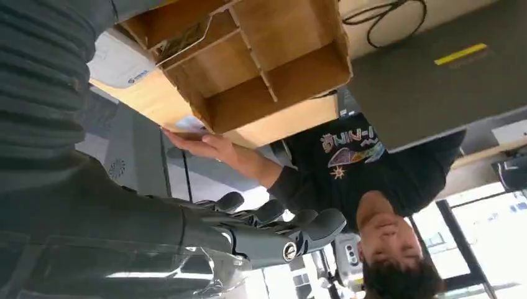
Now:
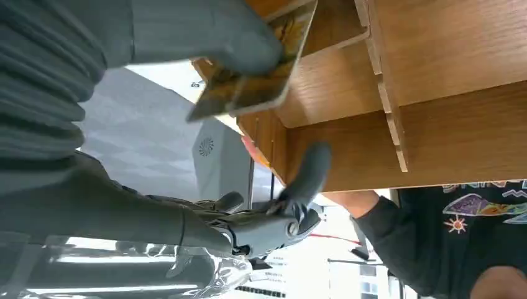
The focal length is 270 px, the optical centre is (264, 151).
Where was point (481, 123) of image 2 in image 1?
[306, 71]
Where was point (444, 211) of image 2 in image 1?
[328, 165]
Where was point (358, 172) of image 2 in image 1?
[254, 111]
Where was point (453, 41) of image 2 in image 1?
[283, 31]
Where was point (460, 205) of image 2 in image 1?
[337, 158]
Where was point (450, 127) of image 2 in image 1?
[294, 76]
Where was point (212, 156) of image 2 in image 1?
[126, 174]
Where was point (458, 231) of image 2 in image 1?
[340, 177]
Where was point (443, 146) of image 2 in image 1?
[292, 86]
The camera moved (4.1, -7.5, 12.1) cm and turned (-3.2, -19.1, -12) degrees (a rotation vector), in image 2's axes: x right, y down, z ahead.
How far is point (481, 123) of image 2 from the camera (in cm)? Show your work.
In image 1: (306, 71)
Lens distortion: small
Corrected for the turn = (306, 71) rotated by (3.2, 19.1, 12) degrees = (429, 65)
Parallax in y = 65 - 123 = -58 px
Pixels from centre = 65 - 151 = -86 px
Depth = (focal length * move down - pixels from centre * move ahead) / parallax = (270 * (-7.5) - (-86) * 12.1) / (-58) = (-2025 - (-1040.6)) / (-58) = -984.4 / (-58) = 17.0 cm
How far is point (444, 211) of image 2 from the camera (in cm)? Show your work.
In image 1: (328, 165)
Lens distortion: small
Corrected for the turn = (328, 165) rotated by (3.2, 19.1, 12) degrees = (431, 176)
Parallax in y = 176 - 211 = -35 px
Pixels from centre = 176 - 151 = 25 px
Depth = (focal length * move down - pixels from centre * move ahead) / parallax = (270 * (-7.5) - 25 * 12.1) / (-35) = (-2025 - 302.5) / (-35) = -2327.5 / (-35) = 66.5 cm
